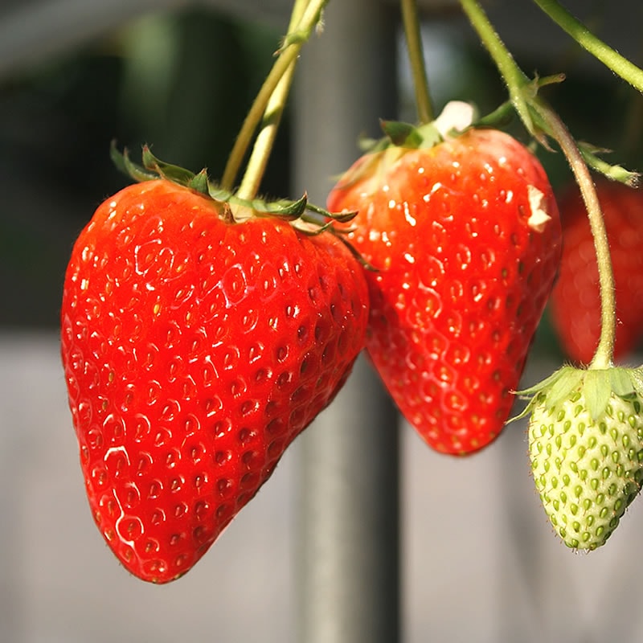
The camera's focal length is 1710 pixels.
How far back from the lens is pixel (468,125)?
Answer:
22.4 centimetres
what depth is the strawberry stem at (596,231) at
Answer:
18.8 centimetres
Find the distance between the green strawberry calyx at (233,202) and the camera.
Answer:
20.9 centimetres
please estimate depth for the green sepal at (166,169)
Answer:
20.9 centimetres
